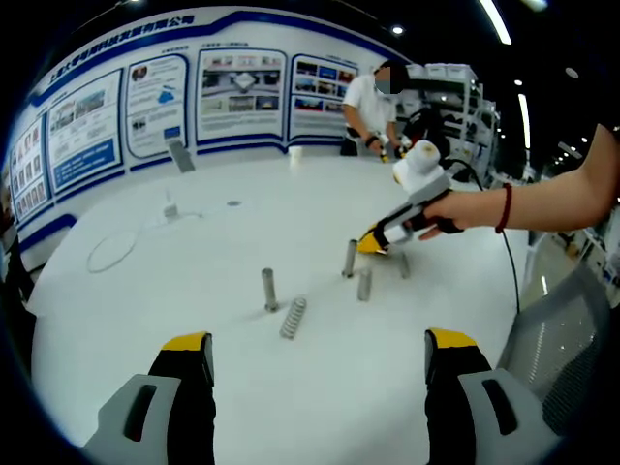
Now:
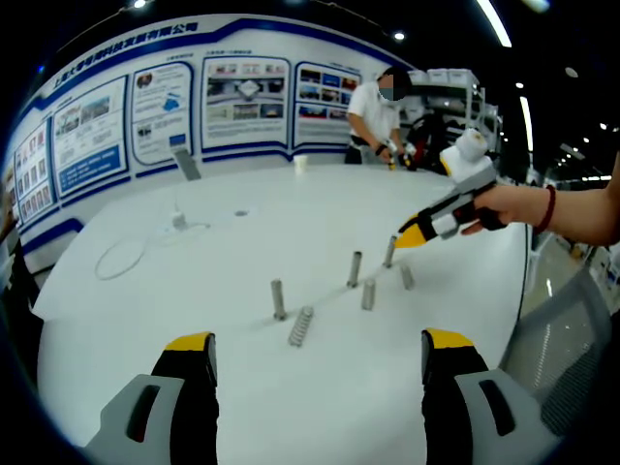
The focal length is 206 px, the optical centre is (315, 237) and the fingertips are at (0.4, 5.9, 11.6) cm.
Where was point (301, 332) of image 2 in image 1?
[294, 324]
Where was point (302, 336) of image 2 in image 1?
[294, 328]
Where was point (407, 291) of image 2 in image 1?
[404, 281]
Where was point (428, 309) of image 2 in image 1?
[426, 301]
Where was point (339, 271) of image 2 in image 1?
[333, 261]
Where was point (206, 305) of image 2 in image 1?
[198, 298]
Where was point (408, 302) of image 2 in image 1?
[405, 294]
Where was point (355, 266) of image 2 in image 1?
[350, 255]
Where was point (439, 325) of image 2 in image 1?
[440, 322]
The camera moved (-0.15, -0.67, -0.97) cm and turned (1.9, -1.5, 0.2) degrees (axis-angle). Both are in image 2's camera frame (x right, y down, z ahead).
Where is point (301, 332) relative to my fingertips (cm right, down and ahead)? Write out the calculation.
Match in image 1: (294, 324)
Lens distortion: small
Corrected for the turn = (294, 324) rotated by (-1.9, 1.5, -0.2) degrees = (299, 332)
Shift in x = 299 − 301 = -2 px, too small to triangulate
Depth ≈ 22.2 cm
Right of the camera ≈ -1.6 cm
Down from the camera ≈ 11.1 cm
From the fingertips = (right, down, depth) − fingertips = (-1.6, 11.1, 22.2) − (0.4, 5.9, 11.6) = (-2.0, 5.2, 10.6) cm
Would the fingertips close on that exact spot? no
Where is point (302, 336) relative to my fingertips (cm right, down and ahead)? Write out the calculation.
Match in image 1: (294, 328)
Lens distortion: small
Corrected for the turn = (294, 328) rotated by (-1.9, 1.5, -0.2) degrees = (299, 336)
Shift in x = 299 − 302 = -3 px, too small to triangulate
Depth ≈ 21.7 cm
Right of the camera ≈ -1.5 cm
Down from the camera ≈ 11.4 cm
From the fingertips = (right, down, depth) − fingertips = (-1.5, 11.4, 21.7) − (0.4, 5.9, 11.6) = (-1.9, 5.5, 10.1) cm
Would the fingertips close on that exact spot? no
